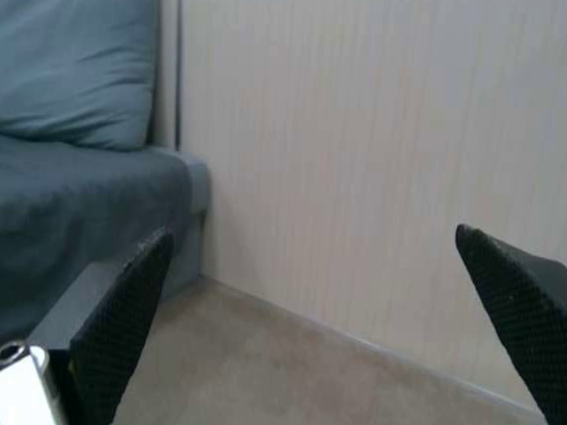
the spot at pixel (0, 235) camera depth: 0.469 m
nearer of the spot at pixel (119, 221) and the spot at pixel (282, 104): The spot at pixel (119, 221)
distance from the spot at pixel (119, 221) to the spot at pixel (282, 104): 0.431 m
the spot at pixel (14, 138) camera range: 0.797 m
